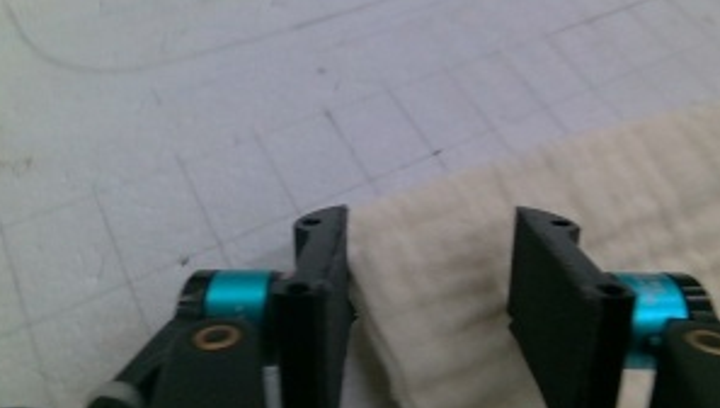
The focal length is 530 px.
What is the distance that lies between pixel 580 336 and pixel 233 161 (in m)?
0.089

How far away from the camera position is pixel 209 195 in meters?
0.123

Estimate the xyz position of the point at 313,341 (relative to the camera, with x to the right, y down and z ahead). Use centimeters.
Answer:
(-0.6, 1.9, 7.1)

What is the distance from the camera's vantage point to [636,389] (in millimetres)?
94

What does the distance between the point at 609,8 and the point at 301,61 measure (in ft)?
0.373

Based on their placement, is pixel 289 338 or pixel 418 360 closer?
pixel 289 338

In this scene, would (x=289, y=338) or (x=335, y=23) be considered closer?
(x=289, y=338)

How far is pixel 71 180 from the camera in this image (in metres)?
0.121

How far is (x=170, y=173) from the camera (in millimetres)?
125

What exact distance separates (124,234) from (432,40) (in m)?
0.103

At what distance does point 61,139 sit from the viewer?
0.126m

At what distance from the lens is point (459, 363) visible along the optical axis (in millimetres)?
109

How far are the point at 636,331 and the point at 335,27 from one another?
120 millimetres

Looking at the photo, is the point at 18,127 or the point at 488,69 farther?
the point at 488,69

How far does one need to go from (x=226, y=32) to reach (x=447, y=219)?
8.2cm

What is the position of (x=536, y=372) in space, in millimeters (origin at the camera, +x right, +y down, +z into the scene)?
(30, 28, 85)

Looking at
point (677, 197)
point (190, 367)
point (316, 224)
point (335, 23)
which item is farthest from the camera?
point (335, 23)

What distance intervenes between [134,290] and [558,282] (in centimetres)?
8.3

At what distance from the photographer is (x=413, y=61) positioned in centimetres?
15.5

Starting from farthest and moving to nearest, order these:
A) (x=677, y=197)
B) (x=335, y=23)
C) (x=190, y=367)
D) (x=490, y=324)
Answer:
(x=335, y=23) > (x=677, y=197) > (x=490, y=324) > (x=190, y=367)

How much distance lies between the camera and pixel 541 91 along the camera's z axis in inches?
6.15

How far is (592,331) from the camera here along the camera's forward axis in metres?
0.068

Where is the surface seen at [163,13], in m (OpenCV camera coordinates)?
(-0.056, -0.054, 0.153)
